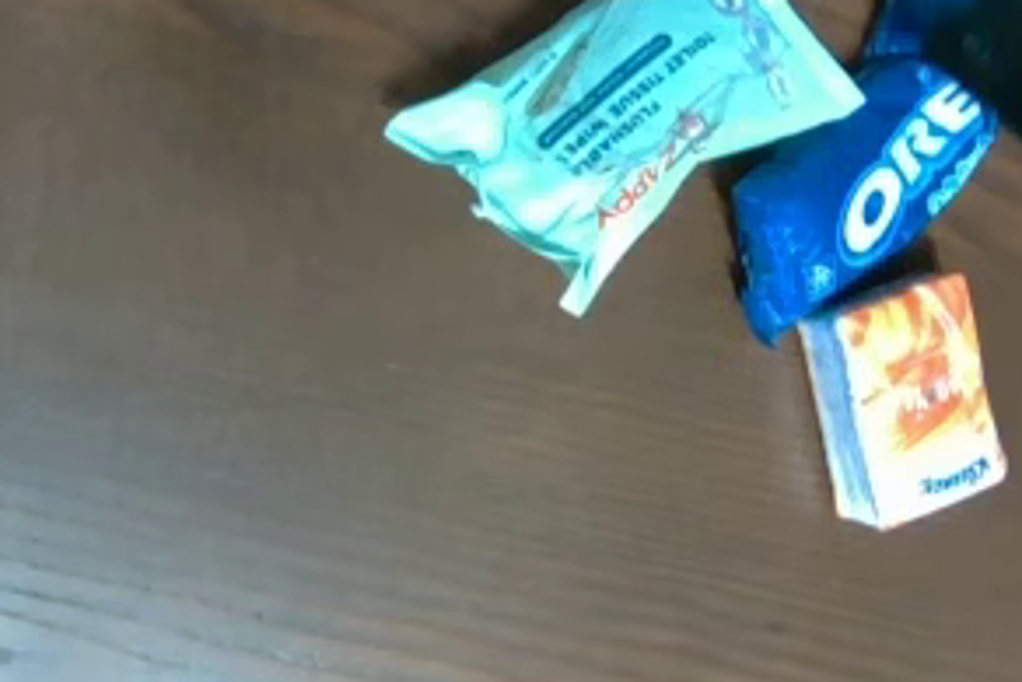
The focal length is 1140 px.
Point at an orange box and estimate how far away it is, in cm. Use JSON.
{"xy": [894, 358], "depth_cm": 36.1}
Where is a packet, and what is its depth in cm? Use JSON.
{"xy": [684, 68], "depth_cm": 31.9}
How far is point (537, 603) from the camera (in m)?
0.36
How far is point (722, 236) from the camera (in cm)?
37.4
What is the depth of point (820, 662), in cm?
39.3
